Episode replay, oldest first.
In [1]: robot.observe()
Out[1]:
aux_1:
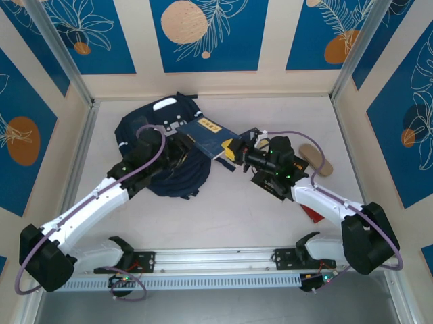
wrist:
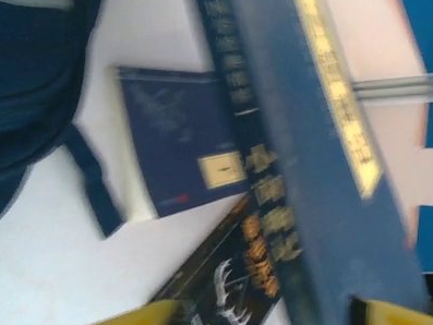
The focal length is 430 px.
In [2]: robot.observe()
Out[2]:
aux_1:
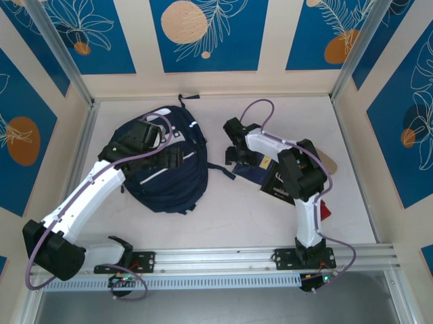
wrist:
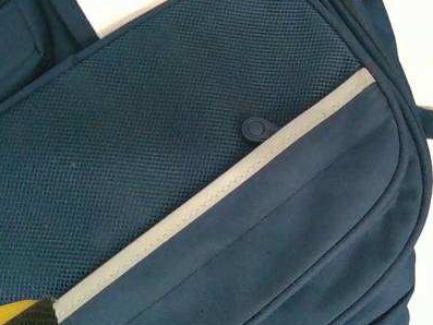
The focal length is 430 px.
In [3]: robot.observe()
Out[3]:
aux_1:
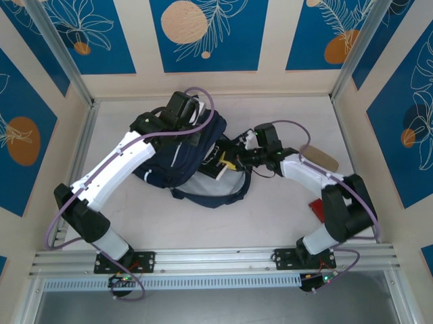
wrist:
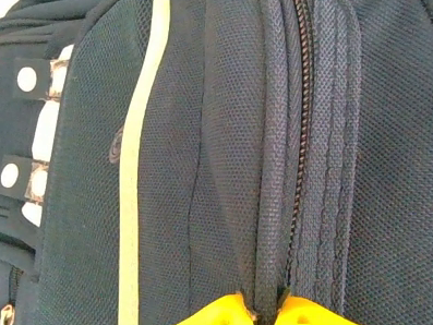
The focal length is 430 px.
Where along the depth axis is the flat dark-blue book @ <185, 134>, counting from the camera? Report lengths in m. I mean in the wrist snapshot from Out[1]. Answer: Estimated at 0.401 meters.
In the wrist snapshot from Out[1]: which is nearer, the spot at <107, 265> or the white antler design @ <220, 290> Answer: The spot at <107, 265>.
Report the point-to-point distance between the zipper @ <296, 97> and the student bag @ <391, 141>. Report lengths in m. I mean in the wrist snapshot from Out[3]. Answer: approx 0.025 meters
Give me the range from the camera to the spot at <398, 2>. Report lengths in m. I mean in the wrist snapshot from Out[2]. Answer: 0.317 meters.
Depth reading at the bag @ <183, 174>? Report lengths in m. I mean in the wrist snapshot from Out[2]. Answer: 0.211 meters, roughly.
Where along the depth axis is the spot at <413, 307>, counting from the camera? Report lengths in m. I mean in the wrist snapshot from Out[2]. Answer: The camera is 0.290 meters from the spot at <413, 307>.
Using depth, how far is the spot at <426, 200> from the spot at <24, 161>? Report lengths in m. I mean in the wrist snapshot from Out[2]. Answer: Around 0.207 meters, point to point.
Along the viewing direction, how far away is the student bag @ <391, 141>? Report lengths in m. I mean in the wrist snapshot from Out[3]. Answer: Approximately 0.097 meters.
